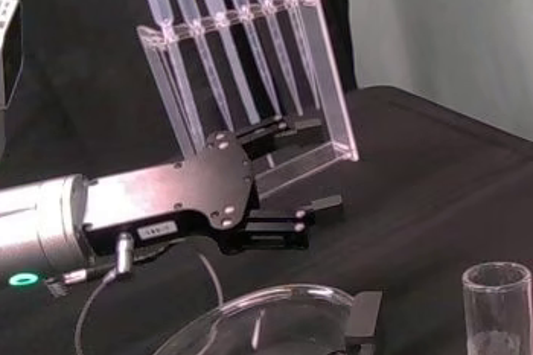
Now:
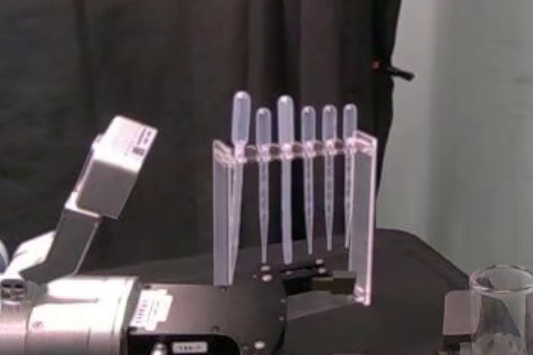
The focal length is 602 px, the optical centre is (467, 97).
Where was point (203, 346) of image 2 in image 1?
[171, 225]
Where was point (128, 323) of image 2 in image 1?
[81, 221]
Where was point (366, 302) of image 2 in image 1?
[354, 158]
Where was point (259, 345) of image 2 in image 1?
[229, 209]
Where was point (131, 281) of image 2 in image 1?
[71, 179]
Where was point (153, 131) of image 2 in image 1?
[12, 2]
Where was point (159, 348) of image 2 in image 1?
[123, 237]
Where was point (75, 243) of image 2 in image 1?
out of view
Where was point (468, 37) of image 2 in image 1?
out of view
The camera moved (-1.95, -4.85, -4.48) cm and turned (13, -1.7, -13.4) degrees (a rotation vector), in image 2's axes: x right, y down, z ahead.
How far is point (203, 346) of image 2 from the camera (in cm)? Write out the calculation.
In image 1: (171, 225)
Lens distortion: small
Without the rotation = (171, 225) rotated by (-13, 1.7, 13.4) degrees = (136, 297)
Parallax in x = 136 - 203 = -67 px
Pixels from centre = 136 - 467 = -331 px
Depth = (focal length * move right - pixels from centre * move ahead) / parallax = (602 * (-1.95) - (-331) * (-4.48)) / (-67) = (-1173.9 - 1482.88) / (-67) = -2656.78 / (-67) = 39.7 cm
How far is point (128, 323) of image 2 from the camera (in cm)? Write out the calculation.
In image 1: (81, 221)
Lens distortion: small
Without the rotation = (81, 221) rotated by (-13, 1.7, 13.4) degrees = (50, 269)
Parallax in x = 50 - 128 = -78 px
Pixels from centre = 50 - 467 = -417 px
Depth = (focal length * move right - pixels from centre * move ahead) / parallax = (602 * (-1.95) - (-417) * (-4.48)) / (-78) = (-1173.9 - 1868.16) / (-78) = -3042.06 / (-78) = 39.0 cm
